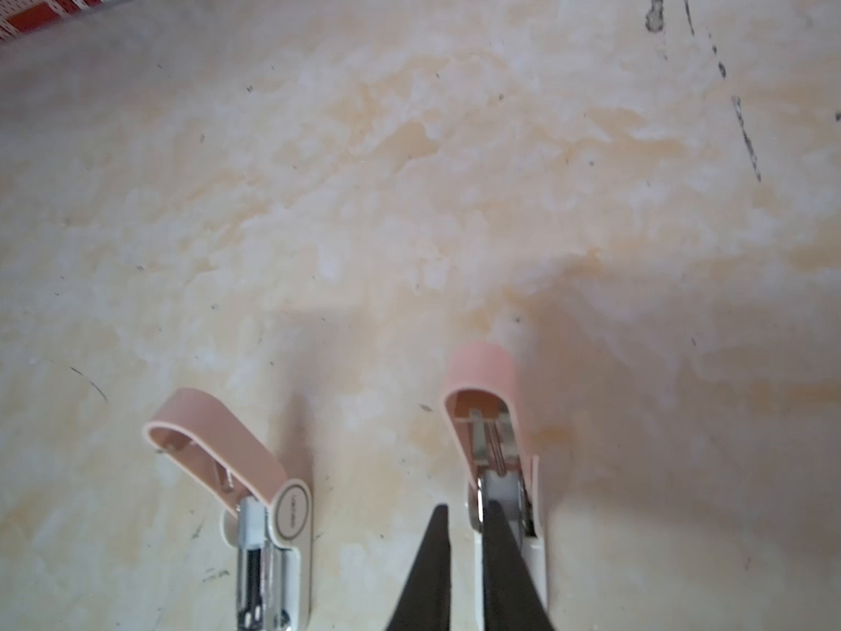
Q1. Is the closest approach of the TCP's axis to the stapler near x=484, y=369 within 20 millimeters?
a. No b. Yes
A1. a

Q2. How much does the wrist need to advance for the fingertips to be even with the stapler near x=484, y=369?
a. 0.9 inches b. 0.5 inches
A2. a

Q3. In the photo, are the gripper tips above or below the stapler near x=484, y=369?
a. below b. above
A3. a

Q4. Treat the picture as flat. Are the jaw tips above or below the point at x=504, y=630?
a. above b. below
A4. a

